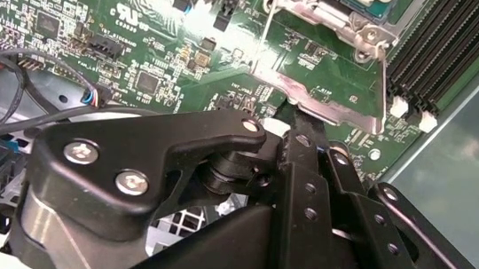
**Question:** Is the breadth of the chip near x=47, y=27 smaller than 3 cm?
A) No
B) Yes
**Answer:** B

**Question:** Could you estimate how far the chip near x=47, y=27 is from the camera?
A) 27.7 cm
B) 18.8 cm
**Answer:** B

